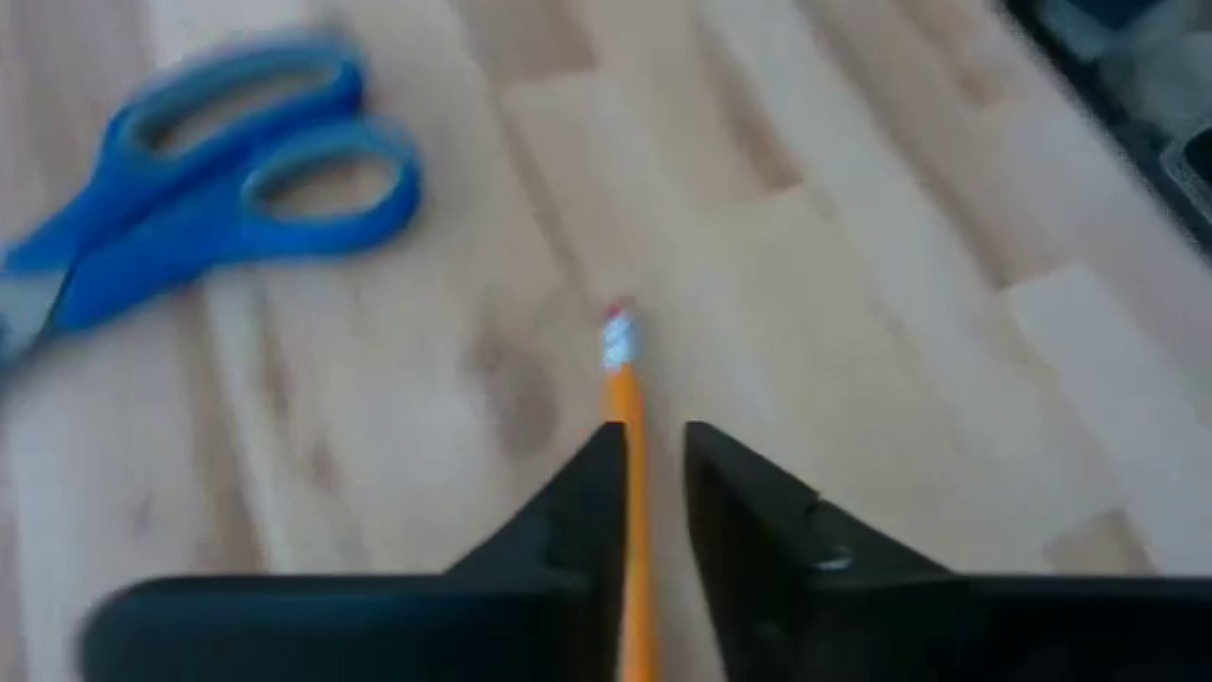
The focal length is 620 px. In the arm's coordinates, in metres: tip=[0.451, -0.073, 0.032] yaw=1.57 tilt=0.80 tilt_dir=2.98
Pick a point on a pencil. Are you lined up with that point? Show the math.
Pencil: pixel (627, 394)
Going straight down, the gripper lands at: (622, 501)
Gap right in the picture ≈ 0.001 m
Gap up in the picture ≈ 0.027 m
Picture right, in the arm's axes = (cos(yaw), sin(yaw)) = (cos(1.57), sin(1.57)) = (0.001, 1.000)
Picture up, in the arm's axes = (-sin(yaw), cos(yaw)) = (-1.000, 0.001)
Move = gap right × picture right + gap up × picture up = 0.001 × (0.001, 1.000) + 0.027 × (-1.000, 0.001) = (-0.027, 0.001) m
Target = tip + move = (0.451, -0.073) + (-0.027, 0.001) = (0.424, -0.072) m
Length of the move = √((-0.027)² + 0.001²) = 0.027 m
Lined up (within 0.02 m)? 0.027 ≥ 0.02, so no
